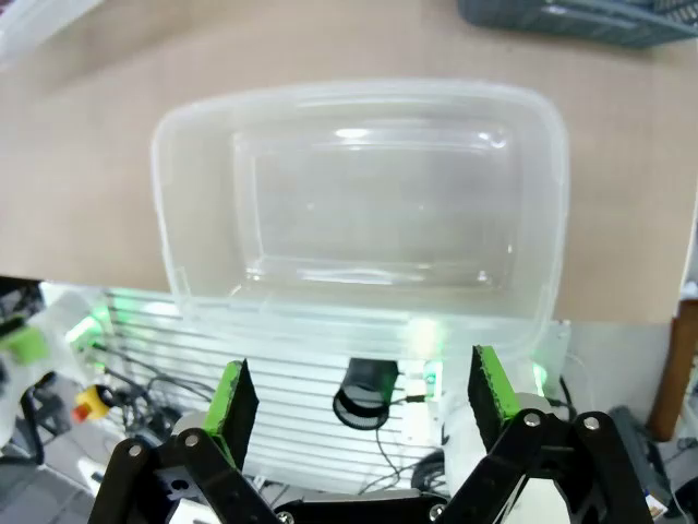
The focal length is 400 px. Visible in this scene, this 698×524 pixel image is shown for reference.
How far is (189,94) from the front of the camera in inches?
15.77

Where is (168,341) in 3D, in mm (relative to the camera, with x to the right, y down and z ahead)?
(-334, 131, 677)

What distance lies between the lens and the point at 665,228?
33.9cm

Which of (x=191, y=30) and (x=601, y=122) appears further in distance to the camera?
(x=191, y=30)

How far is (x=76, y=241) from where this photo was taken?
1.643ft

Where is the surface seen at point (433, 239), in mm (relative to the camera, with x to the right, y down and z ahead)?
(86, -32, 401)

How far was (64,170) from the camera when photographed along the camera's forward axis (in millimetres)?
469

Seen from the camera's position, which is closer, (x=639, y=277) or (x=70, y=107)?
(x=639, y=277)

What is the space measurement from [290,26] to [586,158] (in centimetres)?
33.2

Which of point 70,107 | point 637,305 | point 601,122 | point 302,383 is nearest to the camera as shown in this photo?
point 601,122

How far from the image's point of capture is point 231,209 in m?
0.424

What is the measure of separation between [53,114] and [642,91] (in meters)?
0.765

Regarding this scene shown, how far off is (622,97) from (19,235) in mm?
906

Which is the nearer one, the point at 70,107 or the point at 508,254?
the point at 508,254

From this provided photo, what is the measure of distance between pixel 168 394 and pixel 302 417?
0.283 m

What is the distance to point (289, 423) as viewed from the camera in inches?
27.15

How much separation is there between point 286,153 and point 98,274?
34.8 cm

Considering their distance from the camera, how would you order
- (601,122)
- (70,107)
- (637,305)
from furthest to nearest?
1. (70,107)
2. (637,305)
3. (601,122)

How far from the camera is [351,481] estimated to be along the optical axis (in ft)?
2.310

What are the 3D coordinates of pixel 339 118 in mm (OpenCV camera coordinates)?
(-10, -152, 380)

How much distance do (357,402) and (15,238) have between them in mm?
659

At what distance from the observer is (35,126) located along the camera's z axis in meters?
0.459

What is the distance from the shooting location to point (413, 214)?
39.7 centimetres
